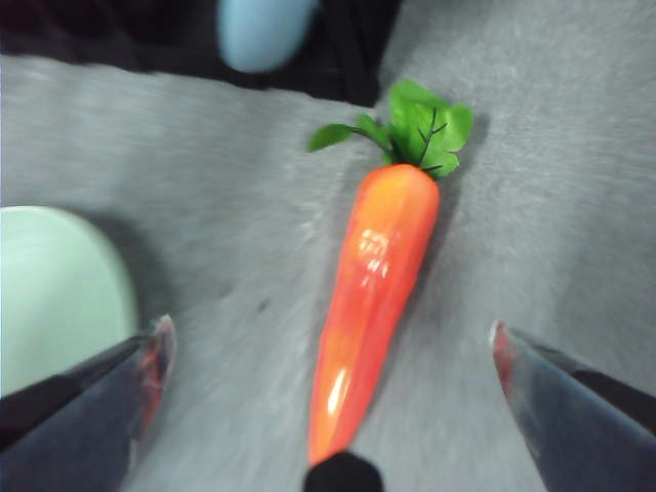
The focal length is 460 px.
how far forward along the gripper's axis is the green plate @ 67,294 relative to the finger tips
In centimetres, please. about 13 cm
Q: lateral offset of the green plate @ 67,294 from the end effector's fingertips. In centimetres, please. left 16 cm
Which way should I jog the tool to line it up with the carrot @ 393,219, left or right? right
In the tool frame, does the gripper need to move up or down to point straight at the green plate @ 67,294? down
